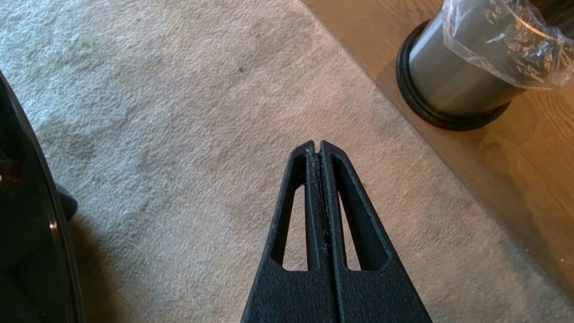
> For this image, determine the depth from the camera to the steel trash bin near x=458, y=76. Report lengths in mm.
598
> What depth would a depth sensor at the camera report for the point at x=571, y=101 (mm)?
744
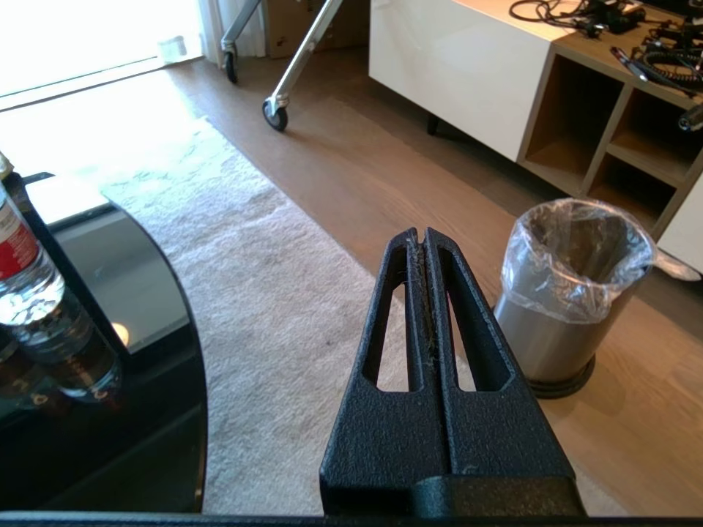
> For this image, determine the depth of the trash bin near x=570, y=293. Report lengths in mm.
653
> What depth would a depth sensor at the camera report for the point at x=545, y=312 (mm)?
673
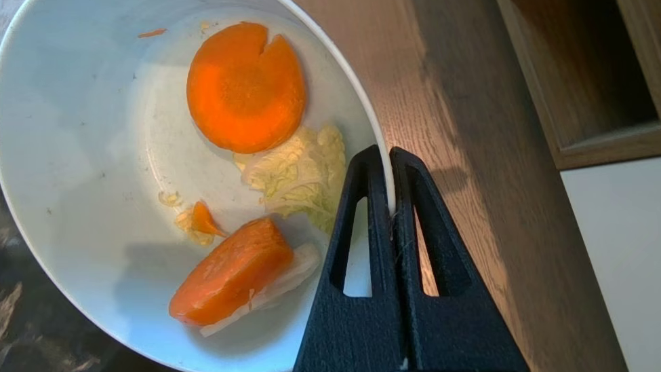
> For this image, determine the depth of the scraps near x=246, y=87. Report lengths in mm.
139
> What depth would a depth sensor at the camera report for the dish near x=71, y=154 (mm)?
145
